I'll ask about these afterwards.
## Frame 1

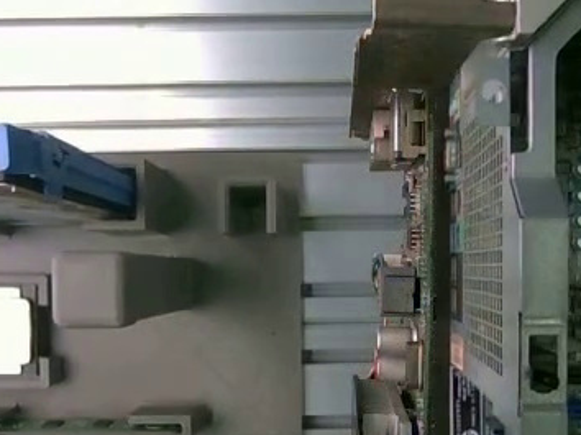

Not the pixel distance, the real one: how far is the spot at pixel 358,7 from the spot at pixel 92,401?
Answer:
approx 28.2 cm
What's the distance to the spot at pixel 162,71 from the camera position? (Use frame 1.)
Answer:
About 40.4 cm.
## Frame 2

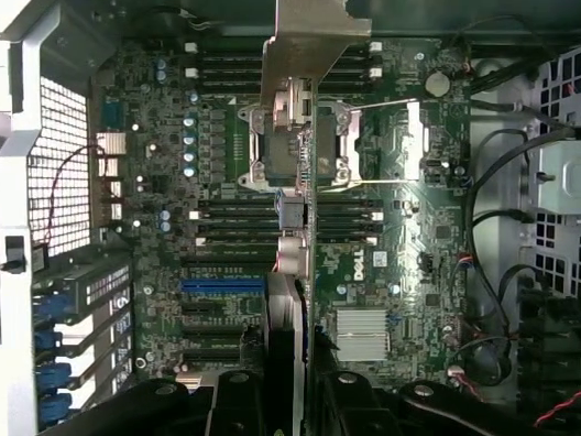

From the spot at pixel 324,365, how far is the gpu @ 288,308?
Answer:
Around 2.0 cm, point to point.
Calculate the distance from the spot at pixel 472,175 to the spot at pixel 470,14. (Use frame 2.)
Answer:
approx 12.6 cm
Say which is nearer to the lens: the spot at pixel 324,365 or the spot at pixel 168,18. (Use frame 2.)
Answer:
That would be the spot at pixel 324,365.
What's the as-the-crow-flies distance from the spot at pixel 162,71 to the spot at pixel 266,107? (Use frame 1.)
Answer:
6.5 cm or so.
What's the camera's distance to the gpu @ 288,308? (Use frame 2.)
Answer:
Close to 13.4 cm.
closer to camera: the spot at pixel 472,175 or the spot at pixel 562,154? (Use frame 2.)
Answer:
The spot at pixel 562,154, by the look of it.
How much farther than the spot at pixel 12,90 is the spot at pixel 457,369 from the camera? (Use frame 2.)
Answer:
Something like 16.0 cm.
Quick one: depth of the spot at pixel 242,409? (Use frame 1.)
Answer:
The camera is 37.9 cm from the spot at pixel 242,409.
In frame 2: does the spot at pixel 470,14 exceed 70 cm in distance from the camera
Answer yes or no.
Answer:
no
